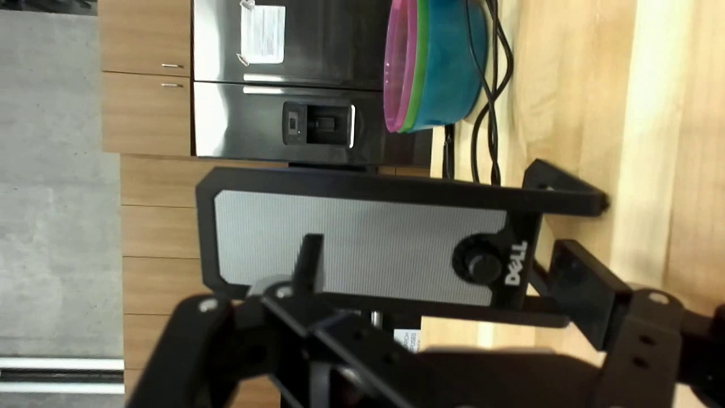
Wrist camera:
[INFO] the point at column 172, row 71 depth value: 214.0 centimetres
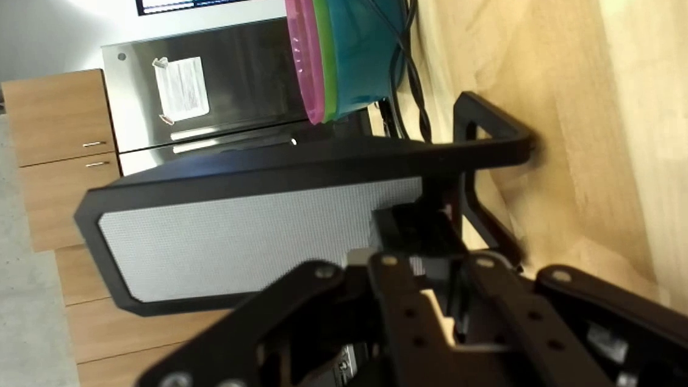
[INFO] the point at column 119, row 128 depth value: 204.7 centimetres
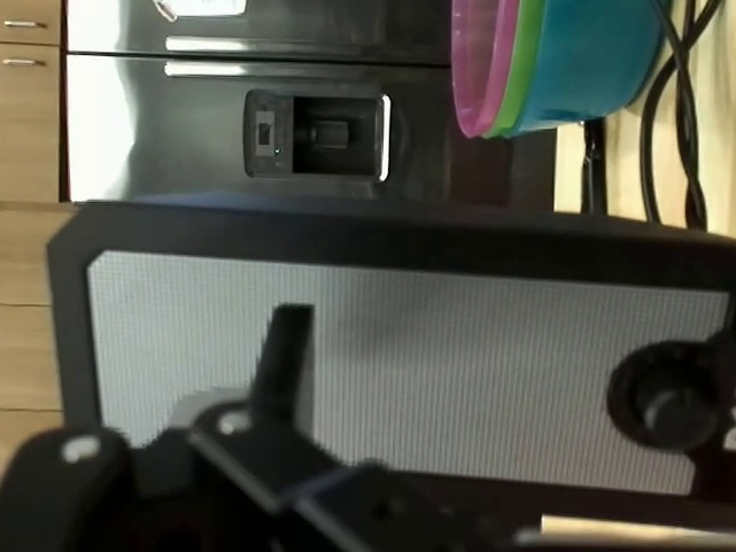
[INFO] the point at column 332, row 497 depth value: 9.2 centimetres
